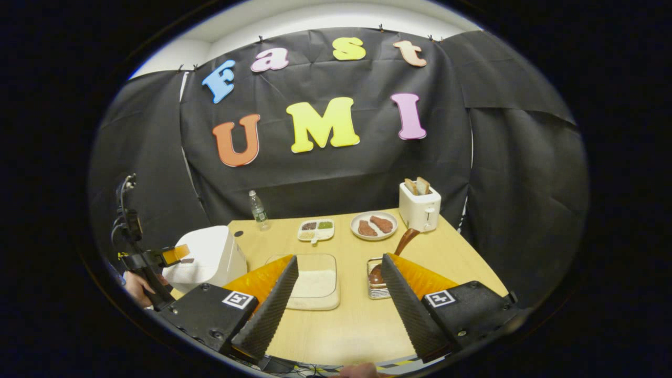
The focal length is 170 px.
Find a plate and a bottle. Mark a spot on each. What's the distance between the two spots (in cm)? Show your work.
Plate: at (381, 214), depth ≈ 73.6 cm
Bottle: at (255, 201), depth ≈ 69.9 cm
Difference across the image ≈ 57.7 cm
Depth difference = 73.6 − 69.9 = 3.7 cm
Straight-line distance = √(difference across the image² + depth difference²) = √(57.7² + 3.7²) = 57.8 cm
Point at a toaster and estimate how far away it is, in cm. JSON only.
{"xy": [418, 206], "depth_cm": 54.2}
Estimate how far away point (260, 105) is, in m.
0.708
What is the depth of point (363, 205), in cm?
89.4
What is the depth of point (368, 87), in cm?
70.7
